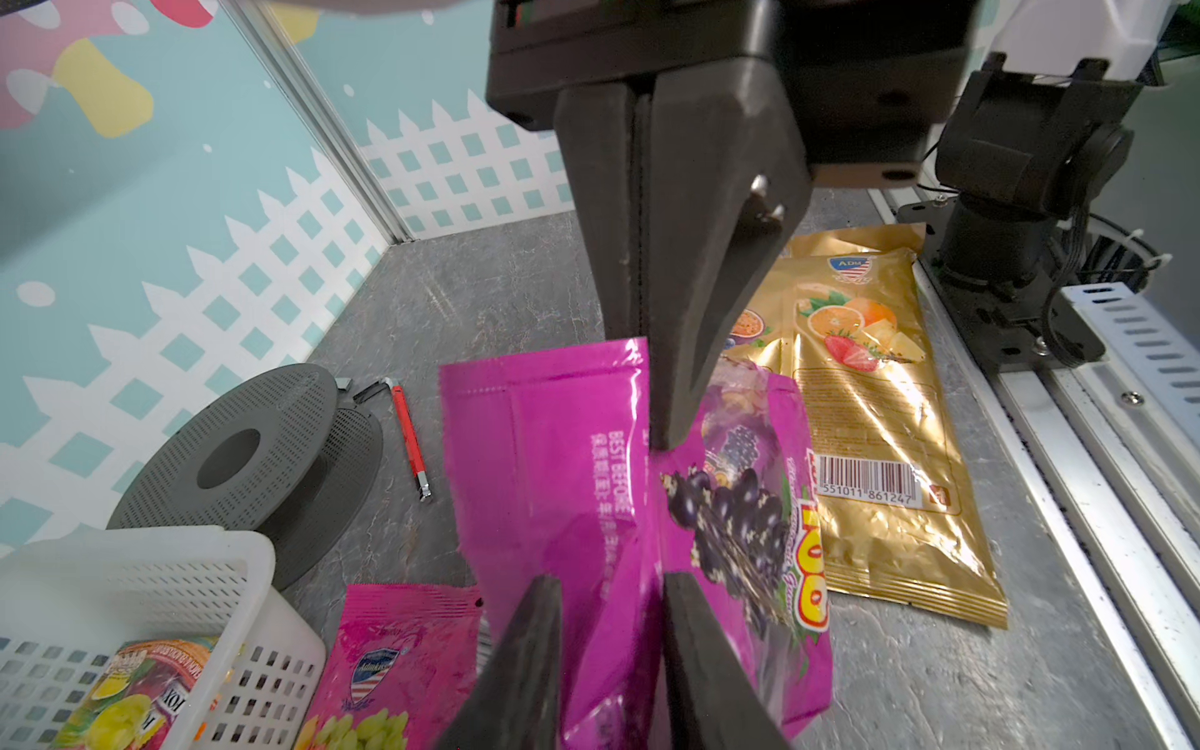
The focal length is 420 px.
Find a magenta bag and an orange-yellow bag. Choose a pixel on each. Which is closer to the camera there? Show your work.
Magenta bag: at (544, 415), depth ≈ 10.0 cm
Orange-yellow bag: at (831, 326), depth ≈ 30.8 cm
Compare the depths: 10.0 < 30.8
Closer: magenta bag
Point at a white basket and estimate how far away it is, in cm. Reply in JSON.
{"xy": [152, 579], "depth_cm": 29.7}
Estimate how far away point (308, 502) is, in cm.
33.5
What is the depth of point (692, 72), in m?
0.080
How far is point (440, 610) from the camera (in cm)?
28.7
